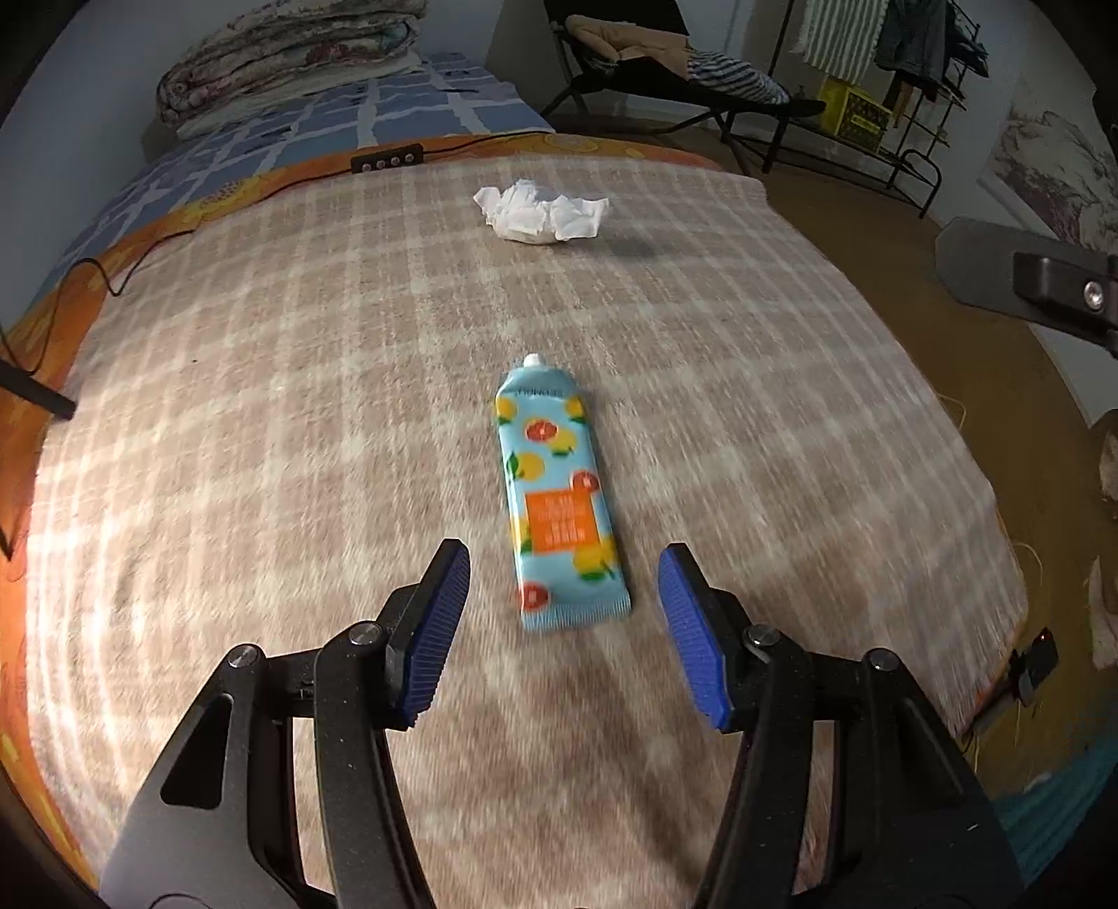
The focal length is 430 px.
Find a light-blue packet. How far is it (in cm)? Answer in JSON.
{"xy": [568, 573], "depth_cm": 14.4}
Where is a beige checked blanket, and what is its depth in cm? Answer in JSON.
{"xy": [281, 433], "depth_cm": 16.1}
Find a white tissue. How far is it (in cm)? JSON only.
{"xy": [525, 212], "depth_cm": 22.6}
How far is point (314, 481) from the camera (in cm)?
15.3
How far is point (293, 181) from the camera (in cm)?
30.4
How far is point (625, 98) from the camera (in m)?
1.361
